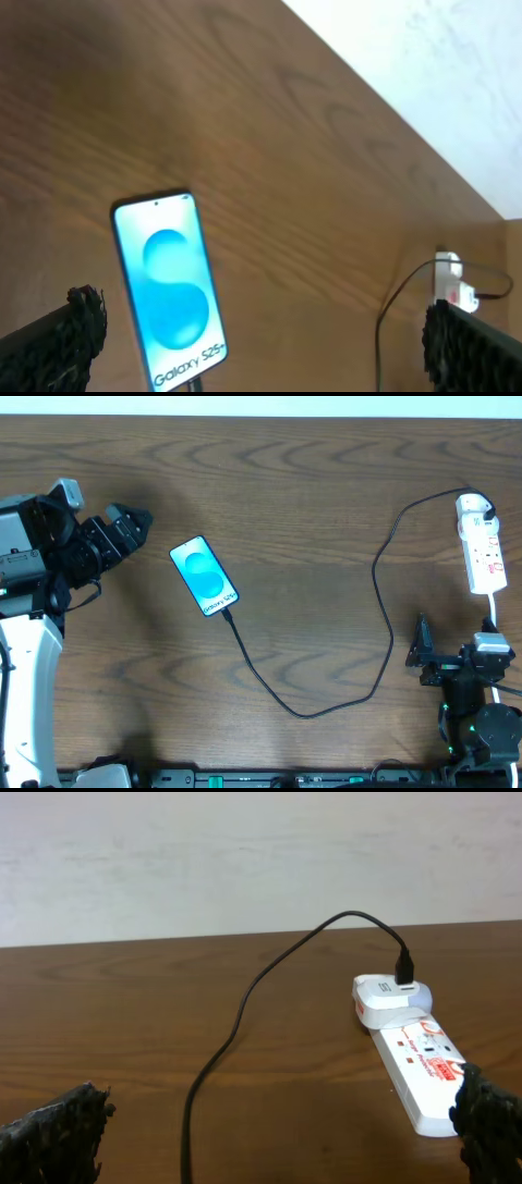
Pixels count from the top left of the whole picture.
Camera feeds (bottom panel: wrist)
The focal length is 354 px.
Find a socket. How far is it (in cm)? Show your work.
Location: (421, 1059)
Edge pixels: (396, 1090), (463, 1059)
Apparent size = √((463 - 396)² + (1090 - 1059)²) = 74 px
True size ≈ 6.6 cm
Depth = focal length × true size / apparent size = 354 × 6.6 / 74 = 31.6 cm
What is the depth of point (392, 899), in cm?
60.3
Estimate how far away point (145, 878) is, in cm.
56.6
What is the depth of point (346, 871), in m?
0.575
